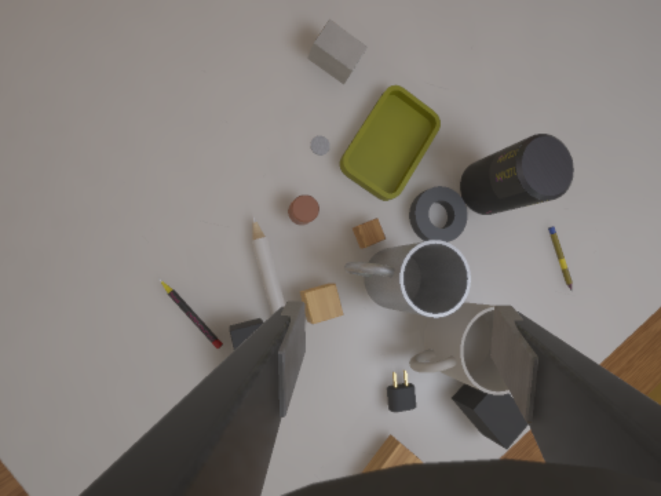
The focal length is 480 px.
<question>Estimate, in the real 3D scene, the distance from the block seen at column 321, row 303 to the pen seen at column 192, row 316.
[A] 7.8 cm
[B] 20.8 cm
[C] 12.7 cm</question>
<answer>C</answer>
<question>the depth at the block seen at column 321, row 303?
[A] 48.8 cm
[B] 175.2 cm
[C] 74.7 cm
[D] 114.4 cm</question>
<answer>A</answer>
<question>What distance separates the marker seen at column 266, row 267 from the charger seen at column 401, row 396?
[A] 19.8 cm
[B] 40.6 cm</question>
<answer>A</answer>
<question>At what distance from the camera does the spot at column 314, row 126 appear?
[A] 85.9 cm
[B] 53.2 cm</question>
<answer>B</answer>
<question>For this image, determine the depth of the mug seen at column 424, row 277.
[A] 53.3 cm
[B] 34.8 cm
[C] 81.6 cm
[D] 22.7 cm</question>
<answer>A</answer>
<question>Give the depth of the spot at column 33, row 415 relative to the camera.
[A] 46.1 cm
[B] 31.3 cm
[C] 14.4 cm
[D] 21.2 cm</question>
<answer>A</answer>
